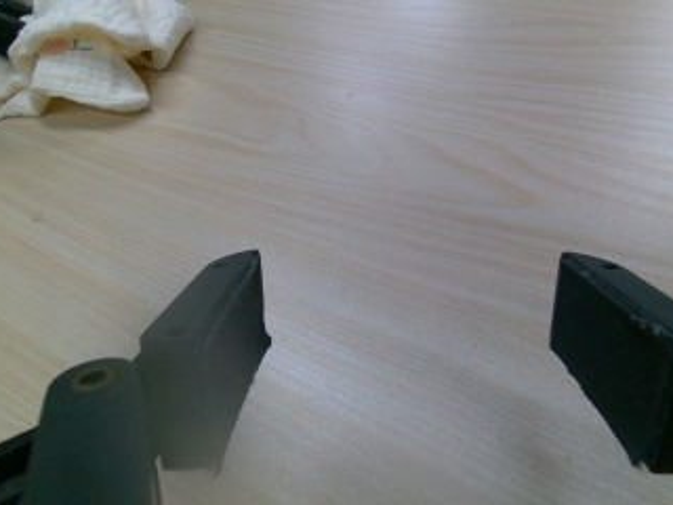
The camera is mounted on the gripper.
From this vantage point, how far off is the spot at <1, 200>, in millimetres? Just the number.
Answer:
234
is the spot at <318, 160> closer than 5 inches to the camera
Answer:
No
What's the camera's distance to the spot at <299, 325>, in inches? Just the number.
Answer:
6.3
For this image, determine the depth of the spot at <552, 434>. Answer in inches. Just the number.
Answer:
4.8
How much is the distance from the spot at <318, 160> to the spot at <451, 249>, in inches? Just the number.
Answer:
3.0
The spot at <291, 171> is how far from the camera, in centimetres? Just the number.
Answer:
20.7
